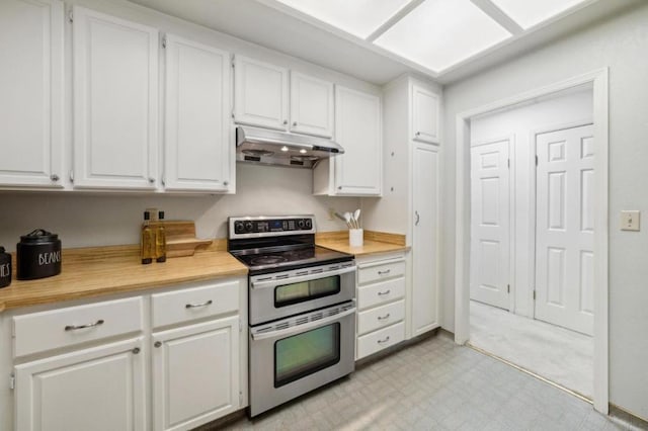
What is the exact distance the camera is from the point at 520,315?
3.12 m

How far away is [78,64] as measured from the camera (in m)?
1.41

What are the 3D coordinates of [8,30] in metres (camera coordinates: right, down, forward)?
(-1.50, -0.88, 1.27)

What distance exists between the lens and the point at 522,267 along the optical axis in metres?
3.11

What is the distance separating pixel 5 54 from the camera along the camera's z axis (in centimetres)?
126

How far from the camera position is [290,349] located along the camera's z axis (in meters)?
1.75

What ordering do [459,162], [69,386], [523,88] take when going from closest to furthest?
1. [69,386]
2. [523,88]
3. [459,162]

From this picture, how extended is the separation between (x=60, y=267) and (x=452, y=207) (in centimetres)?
289

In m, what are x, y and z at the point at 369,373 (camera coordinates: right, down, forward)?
(0.35, 1.24, 2.09)

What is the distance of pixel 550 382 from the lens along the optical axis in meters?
1.95

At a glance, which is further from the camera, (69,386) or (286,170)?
(286,170)

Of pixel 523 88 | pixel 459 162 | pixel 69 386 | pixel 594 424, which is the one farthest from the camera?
pixel 459 162

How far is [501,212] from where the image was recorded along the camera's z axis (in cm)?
327

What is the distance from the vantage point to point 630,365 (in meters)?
1.59

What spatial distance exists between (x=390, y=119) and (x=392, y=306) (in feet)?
5.64

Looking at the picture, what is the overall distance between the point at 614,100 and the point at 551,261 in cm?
187

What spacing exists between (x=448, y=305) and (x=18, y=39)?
3458 mm

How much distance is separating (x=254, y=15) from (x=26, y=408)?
226 cm

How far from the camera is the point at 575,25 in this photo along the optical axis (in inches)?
68.1

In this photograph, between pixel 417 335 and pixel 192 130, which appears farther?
pixel 417 335

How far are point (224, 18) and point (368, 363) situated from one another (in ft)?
8.91

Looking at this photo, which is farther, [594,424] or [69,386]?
[594,424]

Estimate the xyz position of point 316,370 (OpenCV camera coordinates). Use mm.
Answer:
(-52, 1066, 1834)
